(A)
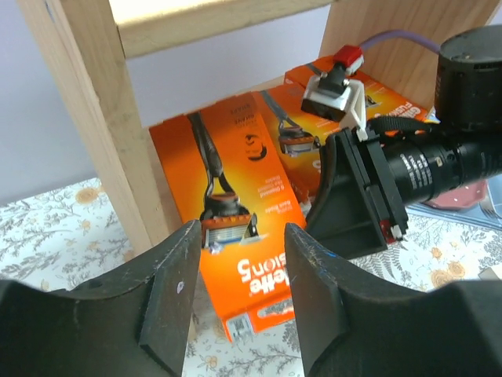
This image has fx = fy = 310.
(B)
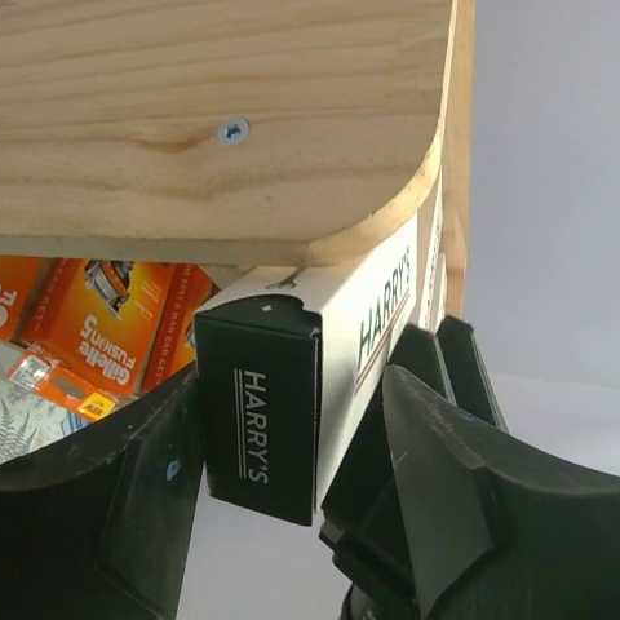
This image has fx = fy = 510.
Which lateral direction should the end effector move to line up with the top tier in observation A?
left
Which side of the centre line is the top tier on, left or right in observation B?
left
